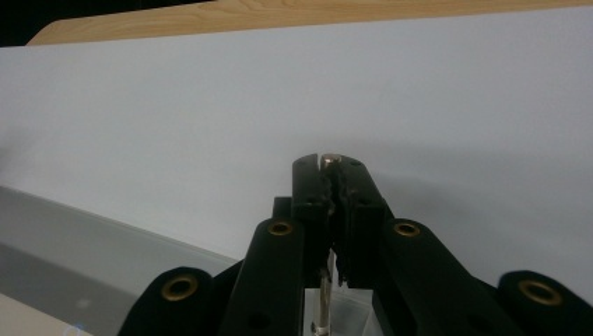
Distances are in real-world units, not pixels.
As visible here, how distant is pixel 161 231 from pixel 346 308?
0.119 metres

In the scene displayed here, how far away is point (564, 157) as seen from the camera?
0.128 metres

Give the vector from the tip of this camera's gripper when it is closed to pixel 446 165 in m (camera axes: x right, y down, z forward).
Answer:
(0.062, -0.007, 0.030)

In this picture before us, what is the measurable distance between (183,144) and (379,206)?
0.539 ft

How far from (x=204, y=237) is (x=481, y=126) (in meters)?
0.151

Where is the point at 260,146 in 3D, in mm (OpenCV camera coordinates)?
(-21, -13, 183)

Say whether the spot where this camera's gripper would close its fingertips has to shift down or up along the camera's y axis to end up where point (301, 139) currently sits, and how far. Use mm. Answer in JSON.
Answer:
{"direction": "up", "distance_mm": 23}

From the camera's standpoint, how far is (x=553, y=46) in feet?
0.516

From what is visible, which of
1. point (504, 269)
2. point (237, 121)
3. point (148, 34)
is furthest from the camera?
point (148, 34)

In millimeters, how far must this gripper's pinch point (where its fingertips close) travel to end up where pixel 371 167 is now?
51

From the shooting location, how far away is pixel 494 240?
12.1 cm

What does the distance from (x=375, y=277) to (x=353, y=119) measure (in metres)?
0.110

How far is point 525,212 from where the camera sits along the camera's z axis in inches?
4.82

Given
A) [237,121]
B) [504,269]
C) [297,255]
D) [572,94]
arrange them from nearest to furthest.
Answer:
[297,255], [504,269], [572,94], [237,121]

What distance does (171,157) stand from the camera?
7.97 inches

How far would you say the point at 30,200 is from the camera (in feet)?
0.740

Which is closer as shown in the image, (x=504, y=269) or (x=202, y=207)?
(x=504, y=269)

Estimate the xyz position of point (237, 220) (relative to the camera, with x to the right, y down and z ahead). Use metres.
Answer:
(-0.031, 0.028, 0.162)

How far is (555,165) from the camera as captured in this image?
0.128m

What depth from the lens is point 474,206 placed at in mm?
130

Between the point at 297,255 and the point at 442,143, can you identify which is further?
the point at 442,143

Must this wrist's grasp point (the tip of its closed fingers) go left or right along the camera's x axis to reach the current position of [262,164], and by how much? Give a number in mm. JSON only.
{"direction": "left", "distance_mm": 28}

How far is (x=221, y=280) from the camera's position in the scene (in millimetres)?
65

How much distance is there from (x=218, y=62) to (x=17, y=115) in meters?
0.229

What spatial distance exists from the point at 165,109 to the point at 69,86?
0.495ft

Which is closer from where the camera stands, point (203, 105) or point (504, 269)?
point (504, 269)

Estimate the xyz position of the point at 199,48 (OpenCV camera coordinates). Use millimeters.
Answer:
(-84, -103, 263)
